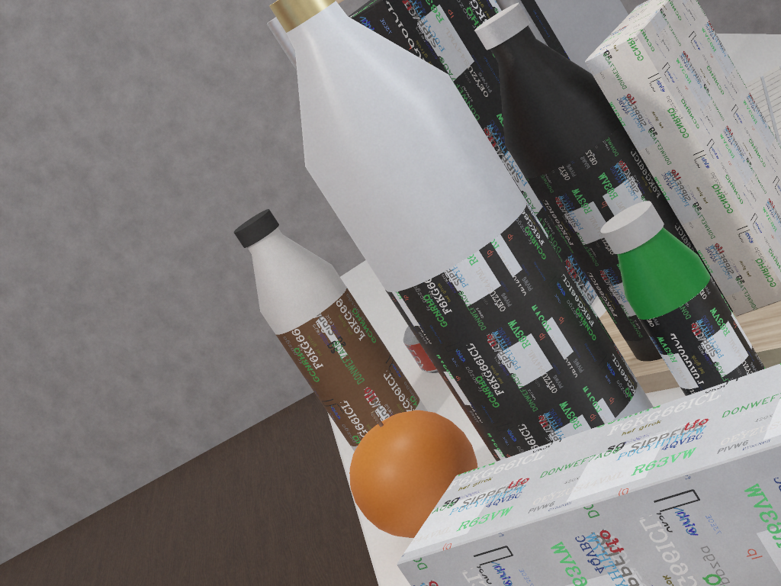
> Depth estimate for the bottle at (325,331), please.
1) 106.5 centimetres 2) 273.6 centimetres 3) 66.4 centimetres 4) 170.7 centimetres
1
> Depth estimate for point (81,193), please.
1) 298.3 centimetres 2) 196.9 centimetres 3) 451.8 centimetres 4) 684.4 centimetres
3
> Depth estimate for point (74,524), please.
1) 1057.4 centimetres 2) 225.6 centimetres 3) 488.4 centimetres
3
